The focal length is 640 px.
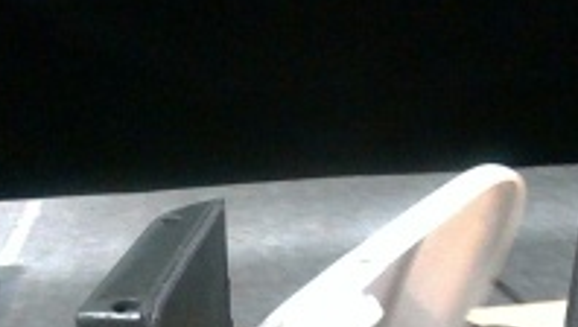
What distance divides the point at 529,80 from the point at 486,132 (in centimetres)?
13.8

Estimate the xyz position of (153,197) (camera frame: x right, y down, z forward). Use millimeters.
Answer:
(-358, 93, 1728)

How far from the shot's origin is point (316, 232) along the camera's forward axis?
151.3 centimetres

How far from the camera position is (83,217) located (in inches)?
66.43

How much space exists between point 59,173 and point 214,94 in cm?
37.4

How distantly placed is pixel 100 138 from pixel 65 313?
421 millimetres

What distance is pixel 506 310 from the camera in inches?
22.01

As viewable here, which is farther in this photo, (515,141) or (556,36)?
(515,141)

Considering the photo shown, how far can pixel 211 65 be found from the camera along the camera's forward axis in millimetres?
1201

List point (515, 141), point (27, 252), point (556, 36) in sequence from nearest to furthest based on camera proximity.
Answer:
point (556, 36) < point (515, 141) < point (27, 252)

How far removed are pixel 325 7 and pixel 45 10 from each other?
47.6cm

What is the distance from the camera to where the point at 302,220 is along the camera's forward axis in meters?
1.550

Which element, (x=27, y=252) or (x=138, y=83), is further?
(x=27, y=252)

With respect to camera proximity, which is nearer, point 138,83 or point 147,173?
point 138,83

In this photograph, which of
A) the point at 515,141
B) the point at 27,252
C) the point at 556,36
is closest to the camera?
the point at 556,36

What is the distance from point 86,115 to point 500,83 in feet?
2.635

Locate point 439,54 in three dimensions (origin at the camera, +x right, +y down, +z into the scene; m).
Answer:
(0.284, -0.204, 1.195)

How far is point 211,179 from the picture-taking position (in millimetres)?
1358

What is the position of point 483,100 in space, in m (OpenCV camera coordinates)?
(0.389, -0.124, 1.257)

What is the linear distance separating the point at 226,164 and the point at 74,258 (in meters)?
0.506

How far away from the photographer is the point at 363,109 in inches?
49.68

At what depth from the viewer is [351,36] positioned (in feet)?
3.841

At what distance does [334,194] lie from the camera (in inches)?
63.93
